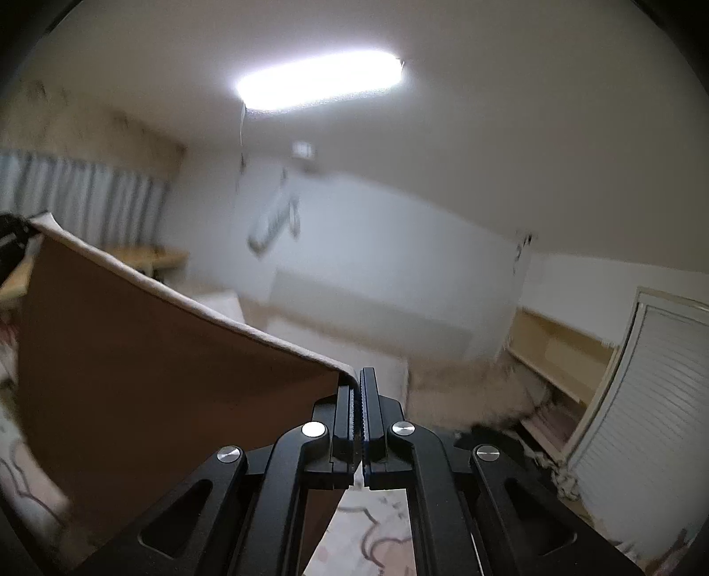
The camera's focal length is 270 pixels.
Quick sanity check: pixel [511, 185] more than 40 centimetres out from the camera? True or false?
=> True
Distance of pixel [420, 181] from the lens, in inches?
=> Around 42.4 inches.
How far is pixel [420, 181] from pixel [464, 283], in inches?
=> I get 24.6 inches.
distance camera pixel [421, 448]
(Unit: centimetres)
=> The depth is 7.0 centimetres.
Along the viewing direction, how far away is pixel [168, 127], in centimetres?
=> Maybe 88.1 centimetres.
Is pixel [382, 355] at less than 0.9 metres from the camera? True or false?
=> False
